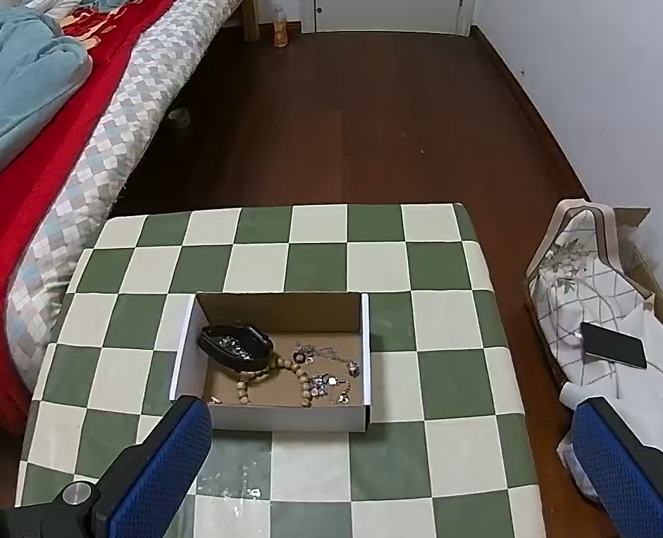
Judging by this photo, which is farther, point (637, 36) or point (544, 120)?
point (544, 120)

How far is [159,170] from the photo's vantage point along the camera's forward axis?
56.37 inches

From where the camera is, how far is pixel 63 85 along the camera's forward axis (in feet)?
2.57

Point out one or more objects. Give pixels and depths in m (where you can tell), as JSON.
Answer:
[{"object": "wooden bead string", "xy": [255, 377]}, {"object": "black case", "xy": [236, 345], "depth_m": 0.448}, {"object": "checkered table", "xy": [451, 467], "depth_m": 0.381}, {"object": "open cardboard box", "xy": [271, 417], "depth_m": 0.381}]

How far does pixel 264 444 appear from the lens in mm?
407

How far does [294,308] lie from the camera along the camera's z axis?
0.45 meters

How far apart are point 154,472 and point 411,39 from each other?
2454mm

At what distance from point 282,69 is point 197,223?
1.55 metres

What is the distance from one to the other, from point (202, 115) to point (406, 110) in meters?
0.83

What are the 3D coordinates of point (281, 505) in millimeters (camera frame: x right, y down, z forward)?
(-53, 222, 367)

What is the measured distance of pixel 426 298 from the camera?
510mm

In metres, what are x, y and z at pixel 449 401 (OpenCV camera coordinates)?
(0.121, 0.138, 0.425)

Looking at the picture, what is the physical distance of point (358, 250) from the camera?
1.844ft

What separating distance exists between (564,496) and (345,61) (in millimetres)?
1946

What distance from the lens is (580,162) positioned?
1188 mm

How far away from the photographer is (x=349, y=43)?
6.794 feet

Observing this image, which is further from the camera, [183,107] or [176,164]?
[183,107]
